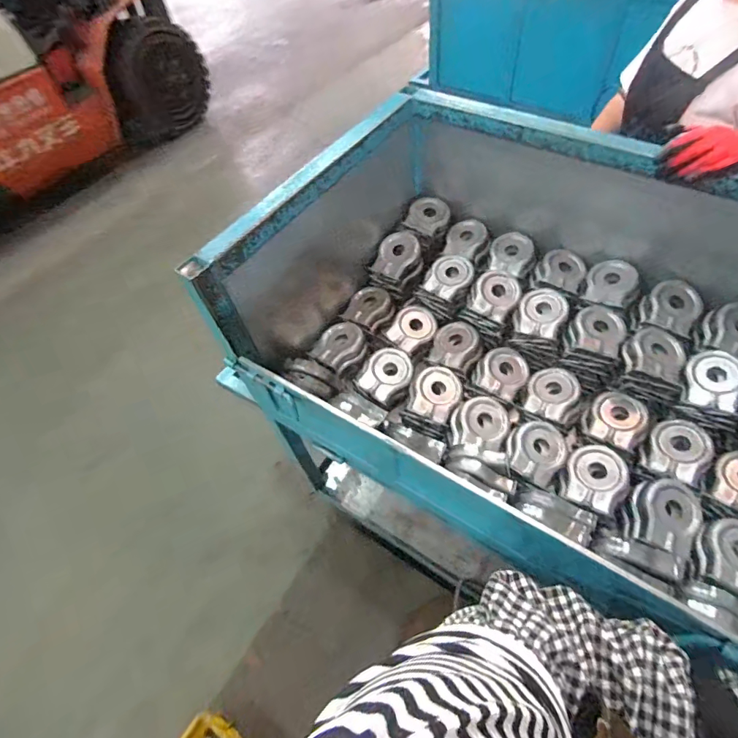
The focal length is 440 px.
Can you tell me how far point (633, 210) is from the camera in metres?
0.817

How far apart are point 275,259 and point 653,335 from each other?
0.734 metres

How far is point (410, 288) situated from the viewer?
1.005m

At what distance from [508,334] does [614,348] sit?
0.203 meters

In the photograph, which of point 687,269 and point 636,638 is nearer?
point 636,638

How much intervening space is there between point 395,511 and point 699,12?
1.399 meters

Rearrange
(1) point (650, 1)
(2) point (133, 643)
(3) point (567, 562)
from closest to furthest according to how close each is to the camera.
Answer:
(3) point (567, 562) < (1) point (650, 1) < (2) point (133, 643)

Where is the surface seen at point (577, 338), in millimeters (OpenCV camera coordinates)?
(419, -61, 851)

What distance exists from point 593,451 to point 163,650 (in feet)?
5.393

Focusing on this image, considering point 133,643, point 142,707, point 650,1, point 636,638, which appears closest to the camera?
point 636,638

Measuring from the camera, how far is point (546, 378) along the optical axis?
0.870 meters

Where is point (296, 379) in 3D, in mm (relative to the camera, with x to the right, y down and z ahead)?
(-141, 20, 863)

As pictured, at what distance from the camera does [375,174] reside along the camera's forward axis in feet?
3.264

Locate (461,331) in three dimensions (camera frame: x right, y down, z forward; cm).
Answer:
(20.4, -8.3, 94.6)

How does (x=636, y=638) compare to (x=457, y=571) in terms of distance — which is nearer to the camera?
(x=636, y=638)

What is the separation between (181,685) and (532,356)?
5.195ft

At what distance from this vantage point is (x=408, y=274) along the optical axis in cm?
99.8

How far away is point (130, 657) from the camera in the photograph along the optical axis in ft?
5.204

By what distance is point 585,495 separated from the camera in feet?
2.394

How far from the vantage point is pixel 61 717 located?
1.374 meters

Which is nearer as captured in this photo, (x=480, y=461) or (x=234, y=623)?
(x=480, y=461)

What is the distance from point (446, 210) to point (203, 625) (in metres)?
1.685

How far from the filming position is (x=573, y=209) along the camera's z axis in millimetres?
901
